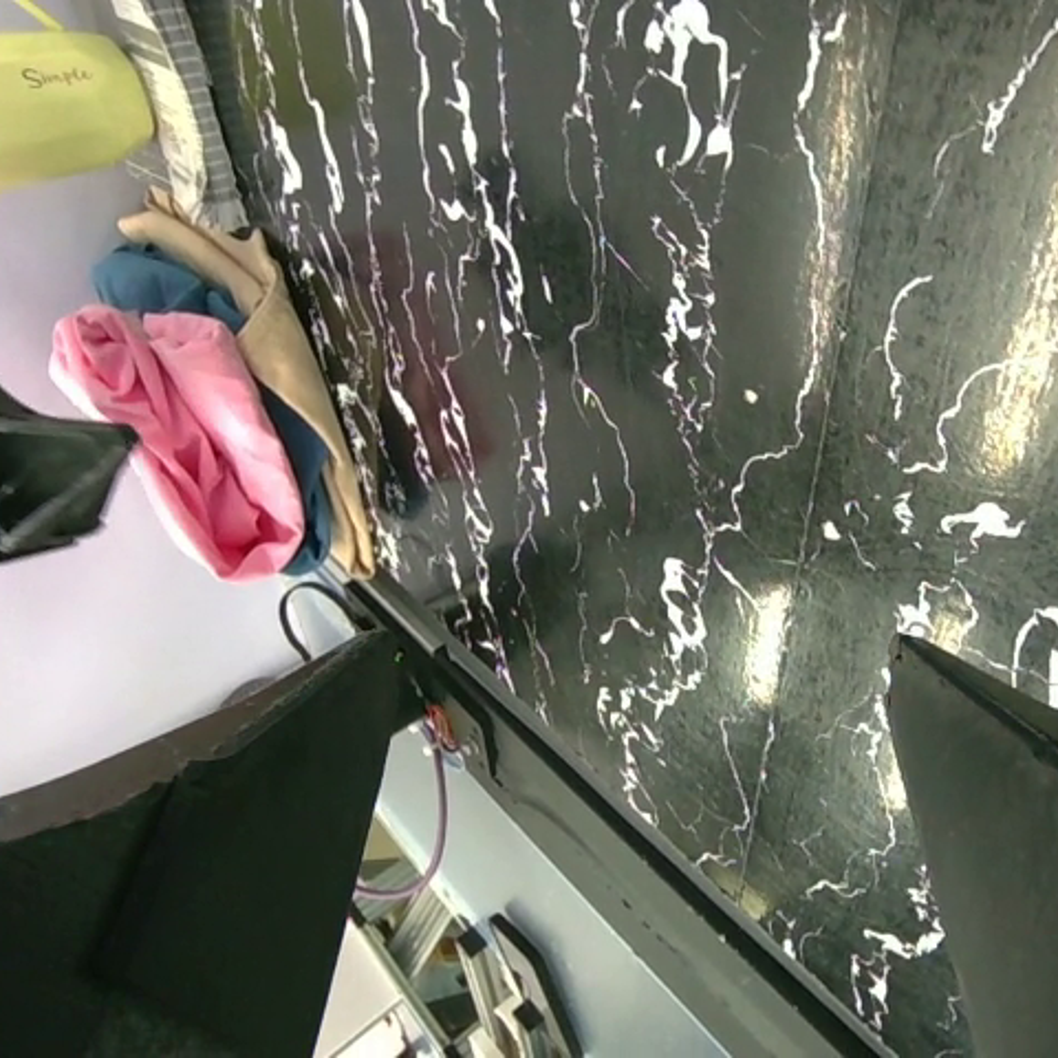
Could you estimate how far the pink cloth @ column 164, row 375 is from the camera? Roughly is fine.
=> 51 cm, roughly.
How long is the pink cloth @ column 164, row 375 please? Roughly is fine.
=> Somewhere around 18 cm.
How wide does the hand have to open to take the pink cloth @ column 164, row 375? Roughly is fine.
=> I'd put it at 9 cm.
